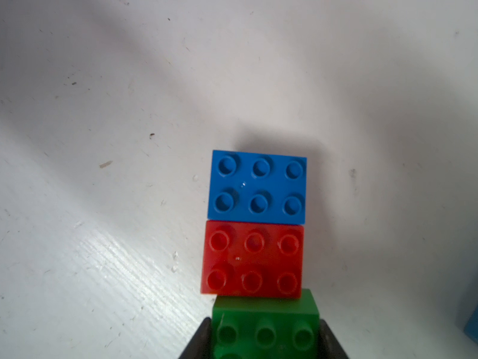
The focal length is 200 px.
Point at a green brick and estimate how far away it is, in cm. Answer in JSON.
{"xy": [278, 334], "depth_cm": 7.3}
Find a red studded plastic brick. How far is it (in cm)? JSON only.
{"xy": [252, 253], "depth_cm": 8.3}
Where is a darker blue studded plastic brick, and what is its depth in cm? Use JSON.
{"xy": [256, 183], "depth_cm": 8.5}
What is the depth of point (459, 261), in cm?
14.3
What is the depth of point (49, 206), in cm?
11.7
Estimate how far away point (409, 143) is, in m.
0.134
